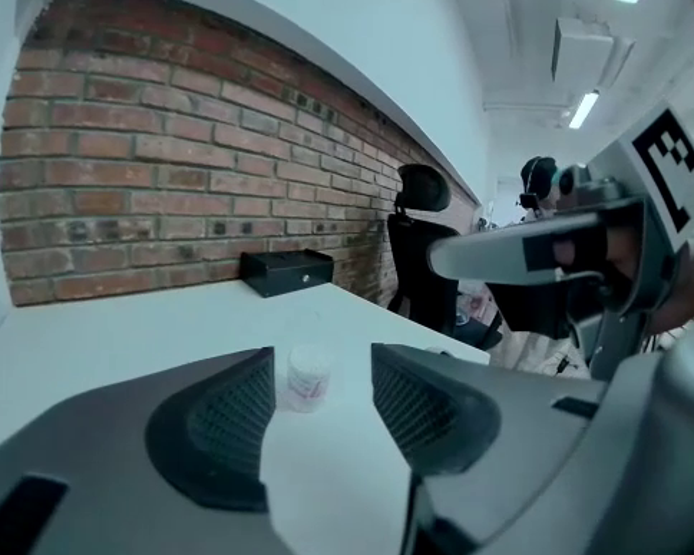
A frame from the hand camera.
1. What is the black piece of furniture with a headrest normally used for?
Sitting on
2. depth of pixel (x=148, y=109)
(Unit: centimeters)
24.7
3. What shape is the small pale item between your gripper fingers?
It is roughly cylindrical.
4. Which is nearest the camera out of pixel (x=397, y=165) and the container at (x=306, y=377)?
container at (x=306, y=377)
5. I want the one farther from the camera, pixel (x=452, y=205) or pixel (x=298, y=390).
pixel (x=452, y=205)
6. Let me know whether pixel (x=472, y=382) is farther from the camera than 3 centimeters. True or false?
True
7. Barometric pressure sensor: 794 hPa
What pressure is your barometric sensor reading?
The barometric sensor reads 794 hPa.
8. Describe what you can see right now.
My open gripper is facing a white table with a small pale cylindrical item and a black box on it, with a brick wall behind and an office chair and another gripper-like device to the right.
